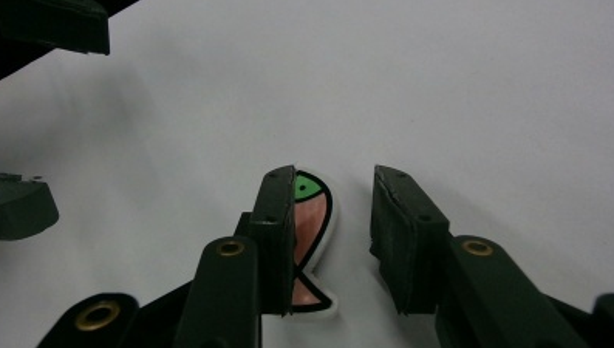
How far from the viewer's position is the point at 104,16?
0.469 feet

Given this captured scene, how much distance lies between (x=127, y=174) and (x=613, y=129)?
0.190m

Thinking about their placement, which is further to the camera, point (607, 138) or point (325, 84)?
point (325, 84)

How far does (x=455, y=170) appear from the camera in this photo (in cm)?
11.6

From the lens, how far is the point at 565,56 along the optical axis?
128 mm

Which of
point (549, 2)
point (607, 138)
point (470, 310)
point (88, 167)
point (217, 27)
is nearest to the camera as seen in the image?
point (470, 310)

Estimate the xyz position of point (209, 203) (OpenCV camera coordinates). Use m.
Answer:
(-0.039, 0.012, 0.135)

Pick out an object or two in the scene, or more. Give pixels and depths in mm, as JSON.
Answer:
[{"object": "flat fish sticker", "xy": [311, 225], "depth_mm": 114}]

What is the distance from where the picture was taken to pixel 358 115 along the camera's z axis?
0.139 m

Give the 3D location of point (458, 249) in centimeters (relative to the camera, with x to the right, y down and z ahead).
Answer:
(2.9, 1.5, 6.5)

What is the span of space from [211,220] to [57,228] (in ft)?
0.251

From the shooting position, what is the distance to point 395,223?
7.7 centimetres

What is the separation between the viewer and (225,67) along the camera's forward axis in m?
0.176

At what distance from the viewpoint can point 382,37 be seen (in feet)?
0.518

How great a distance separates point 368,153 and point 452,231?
4.1cm

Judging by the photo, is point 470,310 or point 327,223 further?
point 327,223

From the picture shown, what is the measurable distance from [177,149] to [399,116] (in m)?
0.100

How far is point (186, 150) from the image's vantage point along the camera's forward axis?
6.03 inches
